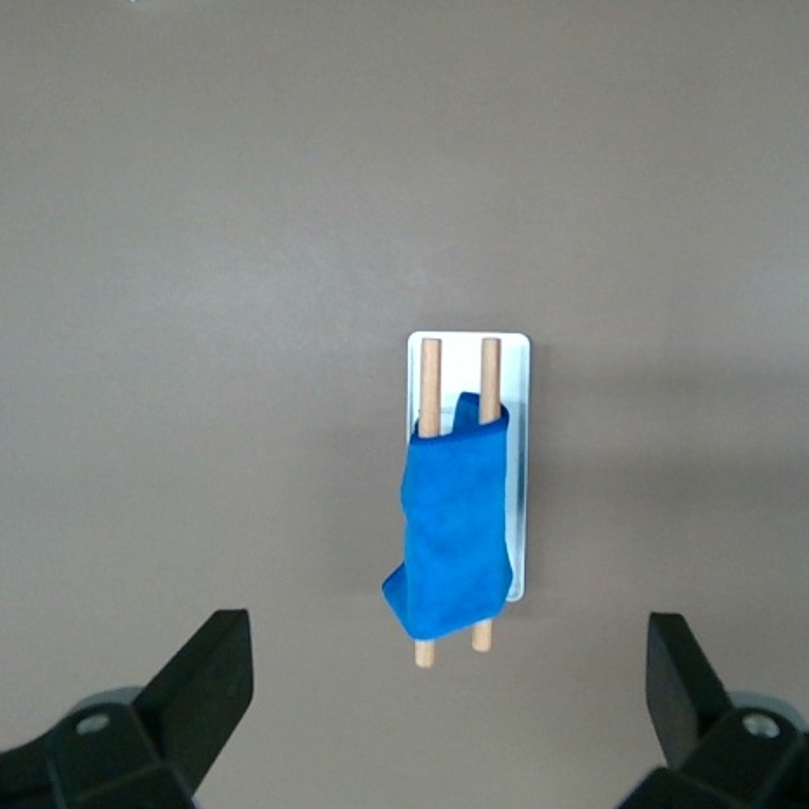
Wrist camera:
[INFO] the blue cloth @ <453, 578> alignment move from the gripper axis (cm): 2 left / 10 down
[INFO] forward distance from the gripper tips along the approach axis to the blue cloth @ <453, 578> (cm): 32
